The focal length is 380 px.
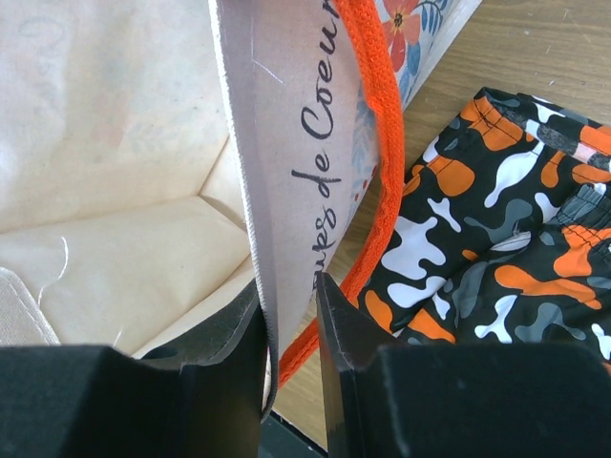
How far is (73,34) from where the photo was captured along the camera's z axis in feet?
0.66

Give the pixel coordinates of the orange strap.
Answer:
[382, 144]

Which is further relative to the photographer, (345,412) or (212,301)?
(212,301)

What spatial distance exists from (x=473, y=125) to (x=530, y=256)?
0.285 ft

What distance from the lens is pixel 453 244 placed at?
26.2 cm

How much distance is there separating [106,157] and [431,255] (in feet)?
0.77

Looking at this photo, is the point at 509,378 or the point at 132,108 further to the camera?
the point at 132,108

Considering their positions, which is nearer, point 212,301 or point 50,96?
point 50,96

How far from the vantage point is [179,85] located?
0.27 meters

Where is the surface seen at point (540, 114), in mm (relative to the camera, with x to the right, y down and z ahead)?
(147, -74, 234)

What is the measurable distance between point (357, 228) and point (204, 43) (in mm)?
183

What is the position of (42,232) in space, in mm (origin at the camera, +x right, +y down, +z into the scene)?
(-161, 1, 225)

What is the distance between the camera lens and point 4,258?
201mm

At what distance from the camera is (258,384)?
11.1 cm

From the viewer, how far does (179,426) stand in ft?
0.18

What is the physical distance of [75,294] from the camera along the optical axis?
0.21 meters

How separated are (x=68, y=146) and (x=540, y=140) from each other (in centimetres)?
29.4

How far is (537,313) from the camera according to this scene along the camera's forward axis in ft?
0.76
